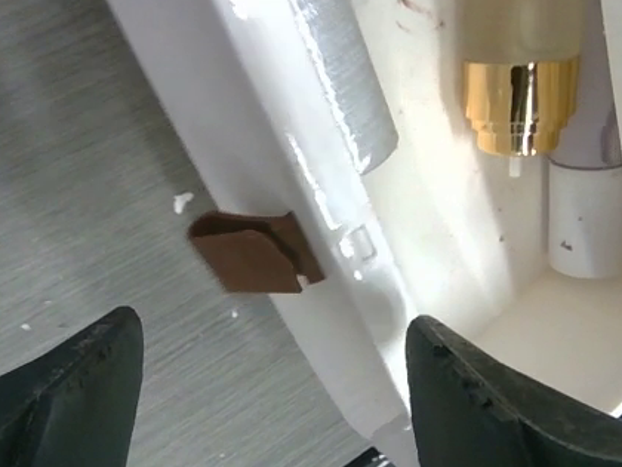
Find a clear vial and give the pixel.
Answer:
[329, 31]

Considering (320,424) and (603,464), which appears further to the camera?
(320,424)

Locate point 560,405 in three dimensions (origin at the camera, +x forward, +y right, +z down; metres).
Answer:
(0.090, 0.035, 0.024)

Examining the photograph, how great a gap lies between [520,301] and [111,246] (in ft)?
0.57

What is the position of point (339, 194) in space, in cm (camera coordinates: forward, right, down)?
(13.5, 0.6, -0.8)

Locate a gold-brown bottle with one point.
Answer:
(519,24)

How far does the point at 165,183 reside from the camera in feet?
0.89

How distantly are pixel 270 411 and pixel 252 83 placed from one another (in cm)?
24.3

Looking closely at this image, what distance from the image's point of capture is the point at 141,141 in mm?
261

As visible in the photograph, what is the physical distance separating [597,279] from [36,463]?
23.5 centimetres

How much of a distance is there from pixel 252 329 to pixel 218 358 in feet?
0.07

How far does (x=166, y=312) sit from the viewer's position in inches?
11.29

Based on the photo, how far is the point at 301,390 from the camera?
0.34 m

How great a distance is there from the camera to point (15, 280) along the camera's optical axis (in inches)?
9.76

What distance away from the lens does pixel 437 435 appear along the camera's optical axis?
0.383ft

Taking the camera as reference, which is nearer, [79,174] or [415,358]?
[415,358]

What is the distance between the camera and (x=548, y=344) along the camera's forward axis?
0.818 ft

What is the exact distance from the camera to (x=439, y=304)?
25.8 centimetres

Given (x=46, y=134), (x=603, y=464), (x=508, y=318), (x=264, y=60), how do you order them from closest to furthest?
1. (x=603, y=464)
2. (x=264, y=60)
3. (x=46, y=134)
4. (x=508, y=318)

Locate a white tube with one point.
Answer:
(585, 208)
